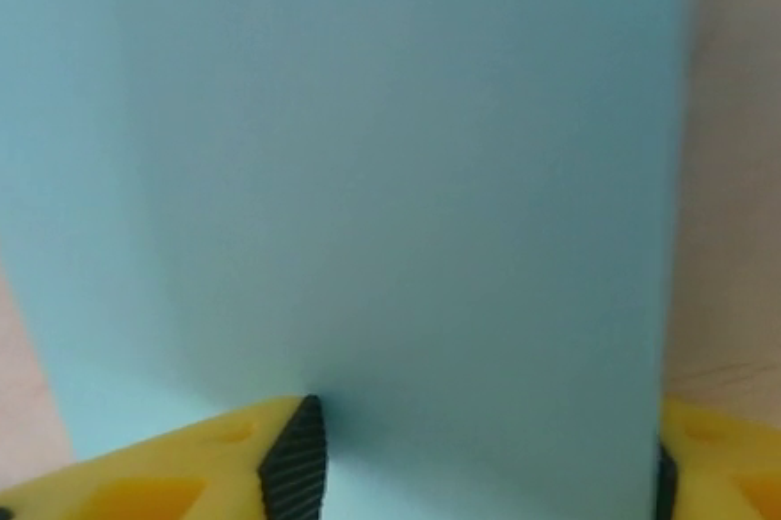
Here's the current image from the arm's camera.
How far left or right should I steer the arm to line up with the turquoise sheet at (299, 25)?
Left: 17 millimeters.

Should the arm shift up or down, in the image from its camera, to be aimed at the turquoise sheet?
Up.

